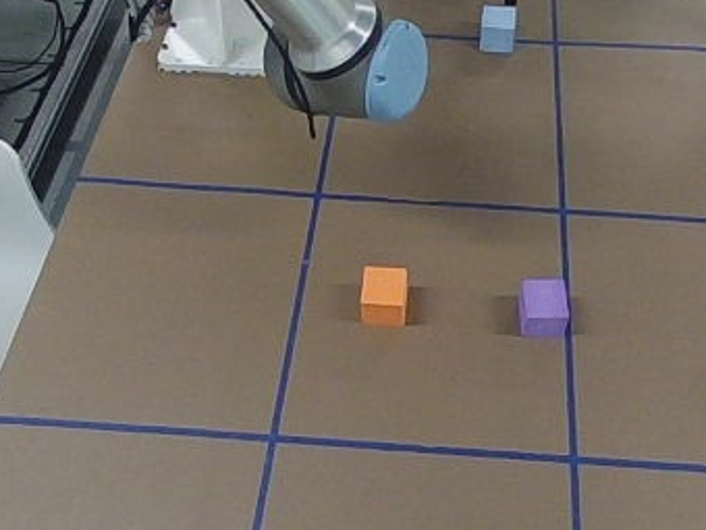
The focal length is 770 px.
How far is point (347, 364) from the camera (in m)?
1.080
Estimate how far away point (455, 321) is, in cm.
111.7
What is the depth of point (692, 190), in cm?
126.2
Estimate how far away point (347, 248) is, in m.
1.192
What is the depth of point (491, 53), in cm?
144.3
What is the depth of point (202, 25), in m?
1.453
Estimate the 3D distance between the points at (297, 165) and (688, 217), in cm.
64.3
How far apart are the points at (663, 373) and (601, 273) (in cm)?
17.5
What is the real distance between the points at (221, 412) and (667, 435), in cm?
60.1
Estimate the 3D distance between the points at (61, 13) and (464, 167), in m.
1.850
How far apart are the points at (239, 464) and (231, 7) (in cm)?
79.9
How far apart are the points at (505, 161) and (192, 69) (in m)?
0.601
